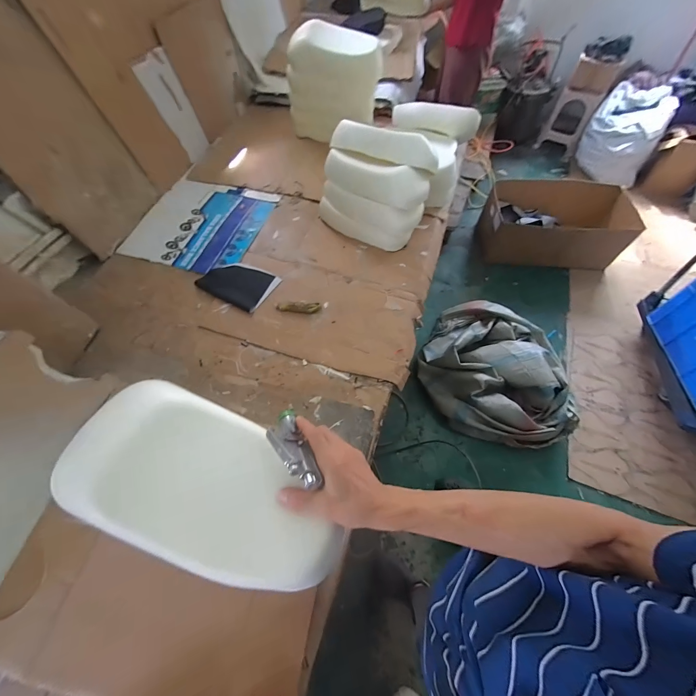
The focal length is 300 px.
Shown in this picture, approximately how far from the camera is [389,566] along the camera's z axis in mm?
1201

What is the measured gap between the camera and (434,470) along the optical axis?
54.56 inches

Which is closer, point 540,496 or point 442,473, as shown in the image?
point 540,496

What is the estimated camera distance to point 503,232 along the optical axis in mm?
1874

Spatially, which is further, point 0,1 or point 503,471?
point 503,471

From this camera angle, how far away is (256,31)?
1.678 m

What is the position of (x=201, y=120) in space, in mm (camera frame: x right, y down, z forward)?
(-698, -1080, 1402)

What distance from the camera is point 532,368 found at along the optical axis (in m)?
1.373

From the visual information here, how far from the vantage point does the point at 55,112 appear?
94.6cm

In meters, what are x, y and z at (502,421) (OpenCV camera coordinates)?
(0.710, 0.340, 1.356)

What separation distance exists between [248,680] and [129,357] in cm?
82.3

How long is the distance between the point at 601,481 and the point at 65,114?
8.288 feet

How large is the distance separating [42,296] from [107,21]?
3.316ft

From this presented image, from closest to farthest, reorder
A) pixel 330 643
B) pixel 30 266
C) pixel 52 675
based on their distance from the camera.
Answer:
pixel 52 675, pixel 30 266, pixel 330 643

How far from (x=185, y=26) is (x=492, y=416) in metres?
2.112

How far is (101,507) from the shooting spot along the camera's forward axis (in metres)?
0.331

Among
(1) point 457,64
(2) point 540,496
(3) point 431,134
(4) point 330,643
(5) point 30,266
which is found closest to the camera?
(2) point 540,496

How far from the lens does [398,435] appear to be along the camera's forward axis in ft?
4.905

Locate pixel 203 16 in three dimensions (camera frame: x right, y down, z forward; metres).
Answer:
(-0.617, -1.410, 1.257)

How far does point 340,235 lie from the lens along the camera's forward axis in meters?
1.149

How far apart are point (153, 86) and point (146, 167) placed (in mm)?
319

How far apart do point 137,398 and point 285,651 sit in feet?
1.995

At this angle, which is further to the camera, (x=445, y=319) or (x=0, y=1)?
(x=445, y=319)
